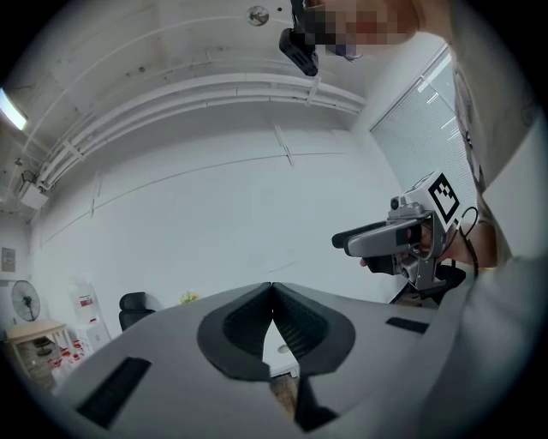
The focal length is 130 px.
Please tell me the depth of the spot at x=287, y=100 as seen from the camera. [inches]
about 41.3 inches
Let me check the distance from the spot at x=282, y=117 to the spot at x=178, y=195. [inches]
about 58.4 inches
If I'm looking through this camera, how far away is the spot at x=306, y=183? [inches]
about 47.3 inches
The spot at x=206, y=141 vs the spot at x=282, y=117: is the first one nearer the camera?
yes
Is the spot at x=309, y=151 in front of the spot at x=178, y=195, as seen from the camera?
no
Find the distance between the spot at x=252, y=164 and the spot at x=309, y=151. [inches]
about 26.0 inches
